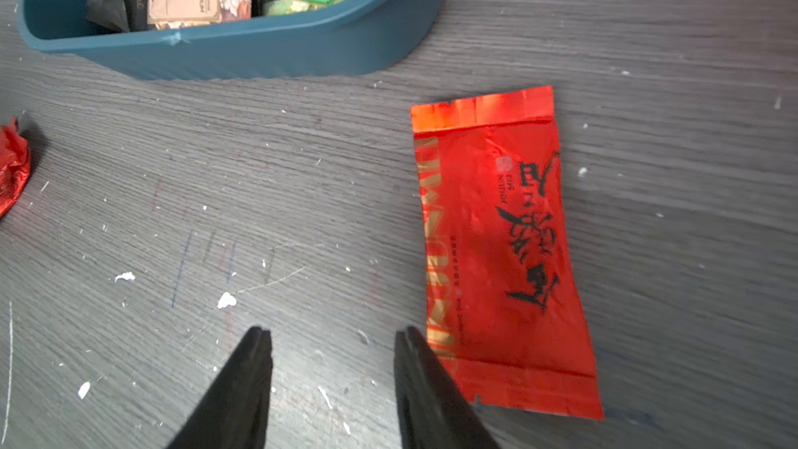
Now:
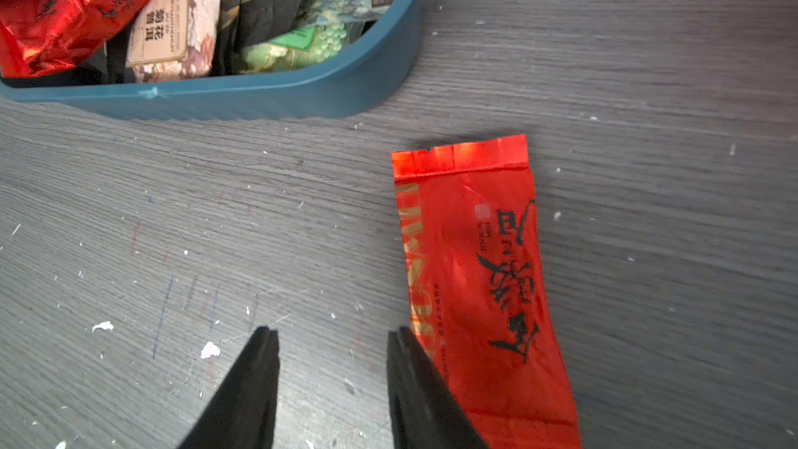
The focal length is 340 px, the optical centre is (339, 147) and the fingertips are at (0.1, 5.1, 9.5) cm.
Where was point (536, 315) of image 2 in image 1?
[556, 267]
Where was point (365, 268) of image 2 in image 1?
[381, 223]
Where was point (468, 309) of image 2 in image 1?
[485, 260]
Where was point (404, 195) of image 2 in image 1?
[423, 148]
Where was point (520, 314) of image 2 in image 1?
[540, 265]
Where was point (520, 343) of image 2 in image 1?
[539, 294]
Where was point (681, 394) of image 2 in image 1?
[709, 351]
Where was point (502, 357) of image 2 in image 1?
[520, 307]
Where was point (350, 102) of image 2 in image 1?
[369, 55]
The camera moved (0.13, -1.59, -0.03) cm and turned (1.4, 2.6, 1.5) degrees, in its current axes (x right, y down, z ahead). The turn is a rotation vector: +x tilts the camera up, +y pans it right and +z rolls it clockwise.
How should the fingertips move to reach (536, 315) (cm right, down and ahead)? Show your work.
Match in image 1: (556, 267)
Lens distortion: small
Corrected for the turn = (556, 267) rotated by (-1.4, -2.6, -1.5) degrees = (540, 268)
Parallax in y = 268 - 315 = -47 px
Pixels from centre = 268 - 147 = 121 px
Depth = (focal length · move down - pixels from centre · move ahead) / parallax = (340 · (-1.59) - 121 · (-0.03)) / (-47) = (-540.6 - (-3.63)) / (-47) = -536.97 / (-47) = 11.4 cm
Right of the camera ≈ 6.6 cm
Down from the camera ≈ 5.2 cm
Offset = (right, down, depth) - fingertips = (6.6, 5.2, 11.4) - (0.1, 5.1, 9.5) = (6.5, 0.1, 1.9) cm
Is that point where the fingertips would close? no
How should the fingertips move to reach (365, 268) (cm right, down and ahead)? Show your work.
Match in image 1: (381, 223)
Lens distortion: small, but non-square pixels can throw off triangulation
Depth ≈ 15.6 cm
Right of the camera ≈ 1.2 cm
Down from the camera ≈ 5.1 cm
Offset = (right, down, depth) - fingertips = (1.2, 5.1, 15.6) - (0.1, 5.1, 9.5) = (1.1, 0.0, 6.1) cm
Is that point where the fingertips would close? no
